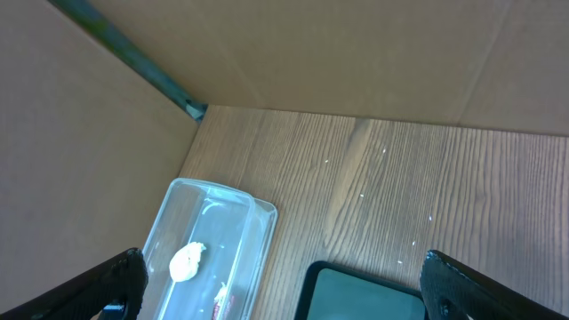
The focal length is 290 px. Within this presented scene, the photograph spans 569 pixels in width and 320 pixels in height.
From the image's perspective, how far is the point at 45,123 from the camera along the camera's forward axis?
42.9cm

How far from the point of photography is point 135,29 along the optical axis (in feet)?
1.679

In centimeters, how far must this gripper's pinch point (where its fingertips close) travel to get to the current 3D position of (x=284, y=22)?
36.7

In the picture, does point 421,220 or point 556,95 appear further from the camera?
point 421,220

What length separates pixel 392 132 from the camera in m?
0.533

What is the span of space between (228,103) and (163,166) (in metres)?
0.210

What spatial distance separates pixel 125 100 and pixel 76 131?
10.5cm

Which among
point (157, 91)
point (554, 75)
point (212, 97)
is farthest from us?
point (212, 97)

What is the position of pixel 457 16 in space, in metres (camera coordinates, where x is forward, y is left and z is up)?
(0.304, -0.187, 0.152)

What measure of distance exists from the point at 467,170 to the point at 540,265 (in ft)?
0.510

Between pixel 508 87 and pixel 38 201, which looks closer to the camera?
pixel 508 87

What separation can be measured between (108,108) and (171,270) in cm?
32.1

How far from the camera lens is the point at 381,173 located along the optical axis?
512 millimetres

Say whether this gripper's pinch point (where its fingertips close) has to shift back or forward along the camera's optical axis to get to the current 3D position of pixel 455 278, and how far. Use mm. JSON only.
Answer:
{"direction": "back", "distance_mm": 18}

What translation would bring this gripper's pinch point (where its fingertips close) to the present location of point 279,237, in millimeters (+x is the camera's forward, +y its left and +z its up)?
(441, 4, -112)

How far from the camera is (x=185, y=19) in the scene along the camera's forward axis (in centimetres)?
44.5

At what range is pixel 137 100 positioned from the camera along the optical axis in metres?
0.565

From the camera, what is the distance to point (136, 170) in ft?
1.920

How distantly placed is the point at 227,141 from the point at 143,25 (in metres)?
0.280

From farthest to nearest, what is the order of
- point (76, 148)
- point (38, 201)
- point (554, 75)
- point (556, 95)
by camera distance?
point (76, 148) → point (38, 201) → point (556, 95) → point (554, 75)

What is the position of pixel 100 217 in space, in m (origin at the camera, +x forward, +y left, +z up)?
(0.528, 0.336, -0.108)

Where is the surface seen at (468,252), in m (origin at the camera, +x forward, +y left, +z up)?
(0.422, -0.275, -0.139)

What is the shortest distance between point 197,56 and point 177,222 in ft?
1.047

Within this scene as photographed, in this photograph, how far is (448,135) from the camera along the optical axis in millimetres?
494

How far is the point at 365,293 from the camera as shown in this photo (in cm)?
44.5

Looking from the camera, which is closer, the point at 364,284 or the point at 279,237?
the point at 364,284

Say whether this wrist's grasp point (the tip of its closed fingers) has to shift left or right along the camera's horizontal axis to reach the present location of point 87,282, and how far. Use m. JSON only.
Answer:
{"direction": "left", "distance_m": 0.047}
